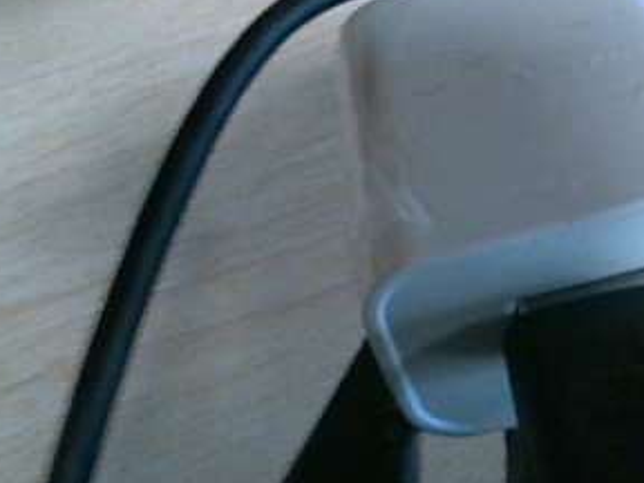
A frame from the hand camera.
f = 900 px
1. How far is the charger seen at <560, 128> from me, looking through this camera, in cm? Answer in JSON.
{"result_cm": 7.9}
2. What's the 3D distance point <631, 32> to the charger seen at <560, 128>, in cm? Answer in JSON.
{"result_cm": 1.6}
3. If I'm looking through this camera, how far away is point <412, 235>, in cm? Answer in JSON.
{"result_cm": 7.4}
4. What's the depth to point <631, 32>, in cm? Answer in JSON.
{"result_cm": 8.6}
5. depth of point <367, 408>
Measure in cm. Answer in JSON.
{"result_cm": 8.3}
